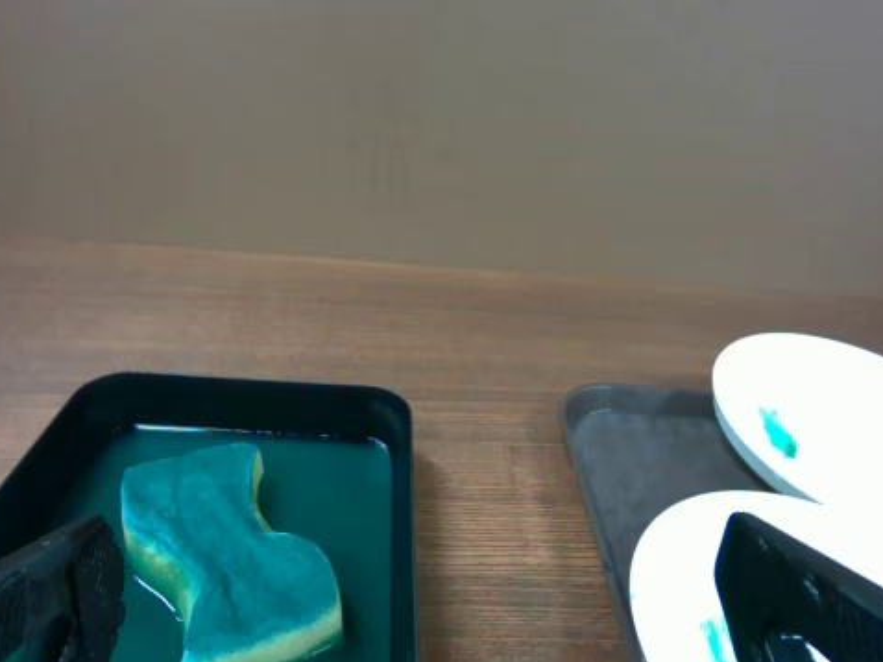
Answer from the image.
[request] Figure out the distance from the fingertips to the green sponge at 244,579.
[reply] ~0.179m
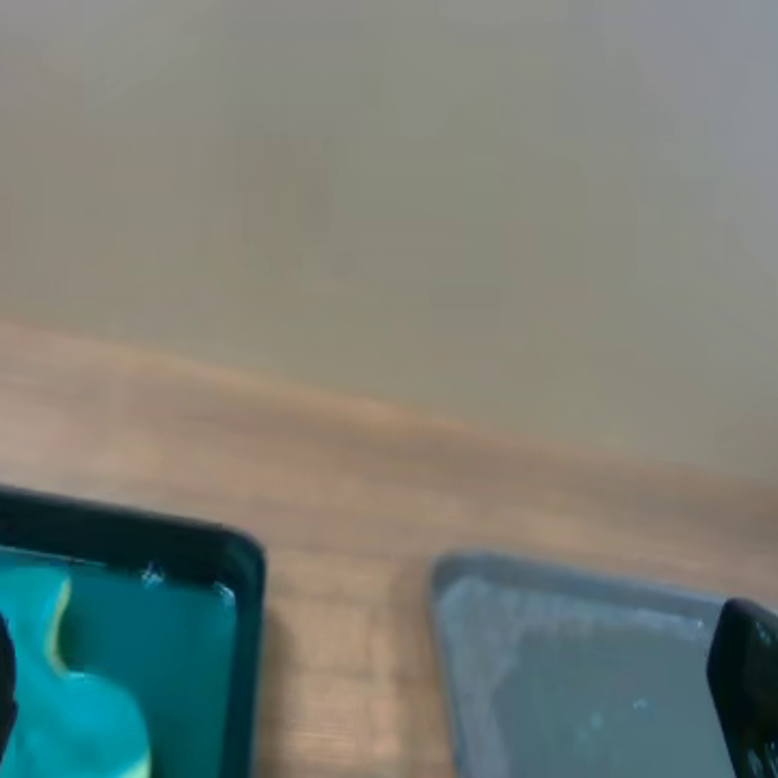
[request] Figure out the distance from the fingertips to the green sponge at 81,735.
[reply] ~0.209m
